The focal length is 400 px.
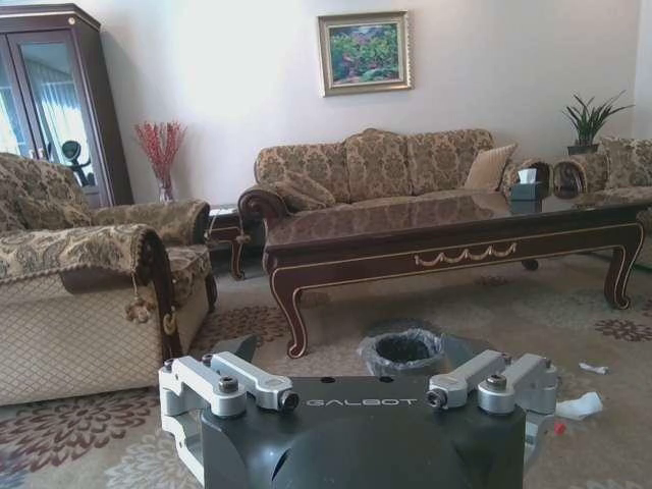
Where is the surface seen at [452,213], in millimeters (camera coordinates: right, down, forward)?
(587, -171, 1885)

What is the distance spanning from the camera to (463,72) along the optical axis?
3.611 m

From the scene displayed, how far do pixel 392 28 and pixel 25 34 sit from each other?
2.809 meters

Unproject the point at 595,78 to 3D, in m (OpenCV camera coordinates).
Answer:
(2.507, -1.602, 3.728)

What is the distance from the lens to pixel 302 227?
1946 mm

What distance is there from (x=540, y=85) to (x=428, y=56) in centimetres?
110.3

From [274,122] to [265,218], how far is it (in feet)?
3.863

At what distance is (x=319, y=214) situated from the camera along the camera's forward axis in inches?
92.77

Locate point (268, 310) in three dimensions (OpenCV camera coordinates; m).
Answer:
(-0.342, 0.349, 2.320)

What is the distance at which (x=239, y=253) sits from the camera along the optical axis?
2.906 meters

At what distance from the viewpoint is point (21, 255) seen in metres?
1.243

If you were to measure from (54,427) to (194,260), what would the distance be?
2.633ft

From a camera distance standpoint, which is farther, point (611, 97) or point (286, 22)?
point (611, 97)

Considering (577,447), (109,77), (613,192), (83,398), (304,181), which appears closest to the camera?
(577,447)

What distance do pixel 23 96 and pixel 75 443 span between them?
2.781 meters

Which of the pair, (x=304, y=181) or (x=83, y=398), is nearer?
(x=83, y=398)

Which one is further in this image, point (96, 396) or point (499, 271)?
point (499, 271)

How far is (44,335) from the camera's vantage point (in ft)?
4.688

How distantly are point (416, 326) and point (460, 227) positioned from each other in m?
0.540

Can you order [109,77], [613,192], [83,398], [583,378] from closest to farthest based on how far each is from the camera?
[583,378] → [83,398] → [613,192] → [109,77]

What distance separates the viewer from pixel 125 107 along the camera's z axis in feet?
11.140

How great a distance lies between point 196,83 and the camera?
341.1 cm

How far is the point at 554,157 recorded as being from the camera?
3747mm
